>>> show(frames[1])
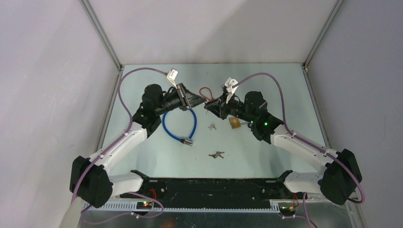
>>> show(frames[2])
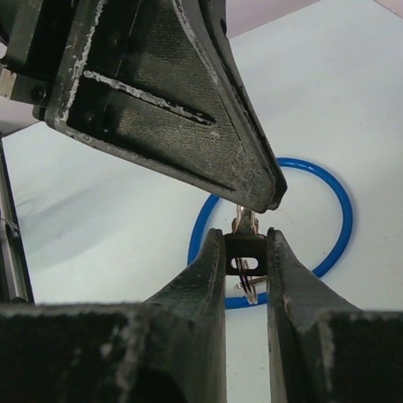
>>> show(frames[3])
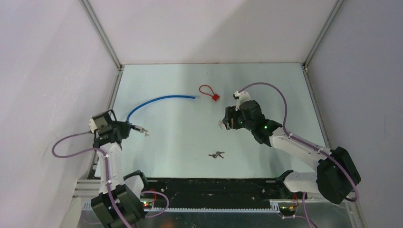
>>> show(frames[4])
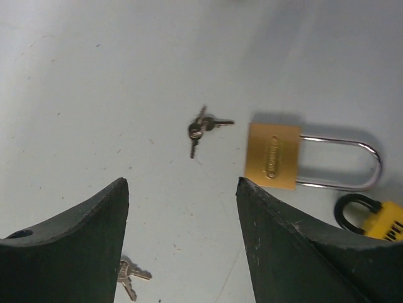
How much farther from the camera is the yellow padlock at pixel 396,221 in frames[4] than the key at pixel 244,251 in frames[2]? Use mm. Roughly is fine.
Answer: 69 mm
